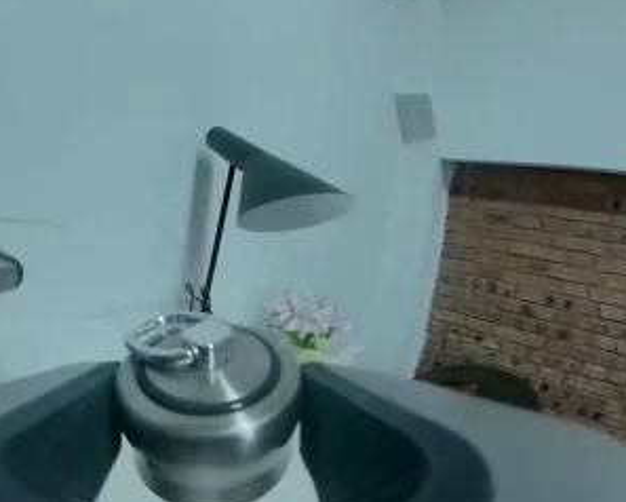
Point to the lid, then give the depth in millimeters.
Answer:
[201, 414], 81 millimeters

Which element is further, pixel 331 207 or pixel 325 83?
pixel 325 83

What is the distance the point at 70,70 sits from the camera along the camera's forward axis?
1.064 feet

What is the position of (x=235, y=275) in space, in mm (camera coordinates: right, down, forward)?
(-174, 58, 716)

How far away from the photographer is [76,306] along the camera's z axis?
415 mm

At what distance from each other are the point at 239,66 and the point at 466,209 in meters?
1.336

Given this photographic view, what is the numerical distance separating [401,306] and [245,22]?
1322 mm

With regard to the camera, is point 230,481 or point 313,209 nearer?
point 230,481

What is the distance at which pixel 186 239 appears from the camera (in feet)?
1.896

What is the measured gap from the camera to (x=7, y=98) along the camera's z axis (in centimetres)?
25.9

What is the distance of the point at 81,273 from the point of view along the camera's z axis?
0.411 meters

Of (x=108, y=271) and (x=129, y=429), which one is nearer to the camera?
(x=129, y=429)

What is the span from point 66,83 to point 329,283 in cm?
95.0

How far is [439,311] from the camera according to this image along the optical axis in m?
1.669

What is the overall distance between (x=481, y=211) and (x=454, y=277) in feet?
1.100

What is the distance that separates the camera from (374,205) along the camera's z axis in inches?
51.52

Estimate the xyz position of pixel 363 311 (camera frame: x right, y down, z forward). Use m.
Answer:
(0.220, 0.257, 1.426)

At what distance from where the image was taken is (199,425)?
3.16 inches
